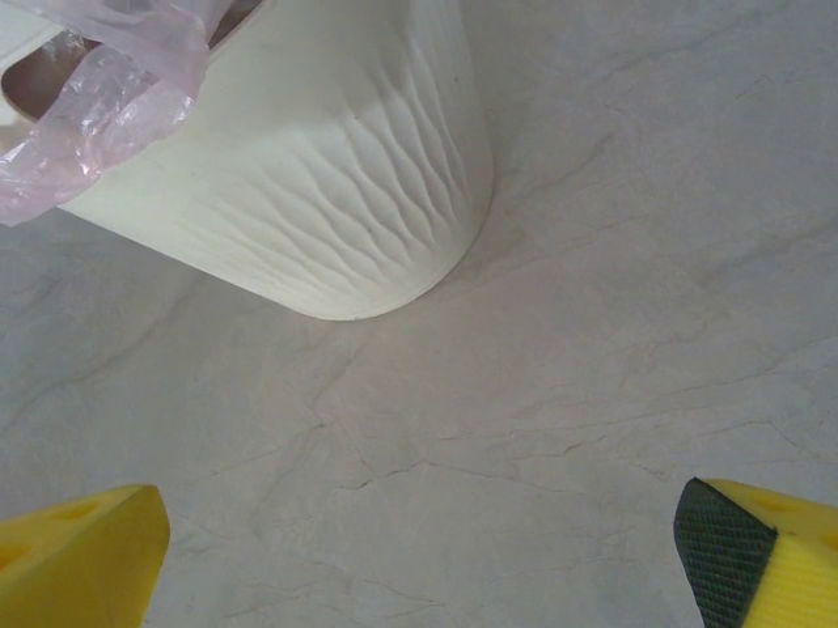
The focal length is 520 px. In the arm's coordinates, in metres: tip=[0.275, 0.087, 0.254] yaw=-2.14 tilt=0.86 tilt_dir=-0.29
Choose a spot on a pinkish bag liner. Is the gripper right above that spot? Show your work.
Pinkish bag liner: at (92, 92)
Going straight down, the gripper lands at: (547, 508)
Offset right in the picture: about -0.086 m
Offset up in the picture: about 0.107 m
Picture right, in the arm's axes = (cos(yaw), sin(yaw)) = (cos(-2.14), sin(-2.14)) = (-0.539, -0.842)
Picture up, in the arm's axes = (-sin(yaw), cos(yaw)) = (0.842, -0.539)
Move = offset right * picture right + offset up * picture up = -0.086 * (-0.539, -0.842) + 0.107 * (0.842, -0.539) = (0.136, 0.015) m
Target = tip + move = (0.275, 0.087) + (0.136, 0.015) = (0.411, 0.102) m
Length of the move = sqrt(0.136^2 + 0.015^2) = 0.137 m
Lined up (within 0.02 m)? 0.137 >= 0.02, so no
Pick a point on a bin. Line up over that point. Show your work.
Bin: at (327, 170)
Going straight down, the gripper lands at: (547, 508)
Offset right in the picture: about -0.058 m
Offset up in the picture: about 0.131 m
Picture right, in the arm's axes = (cos(yaw), sin(yaw)) = (cos(-2.14), sin(-2.14)) = (-0.539, -0.842)
Picture up, in the arm's axes = (-sin(yaw), cos(yaw)) = (0.842, -0.539)
Move = offset right * picture right + offset up * picture up = -0.058 * (-0.539, -0.842) + 0.131 * (0.842, -0.539) = (0.142, -0.022) m
Target = tip + move = (0.275, 0.087) + (0.142, -0.022) = (0.417, 0.065) m
Length of the move = sqrt(0.142^2 + (-0.022)^2) = 0.144 m
Lined up before the move (within 0.02 m)? 0.144 >= 0.02, so no
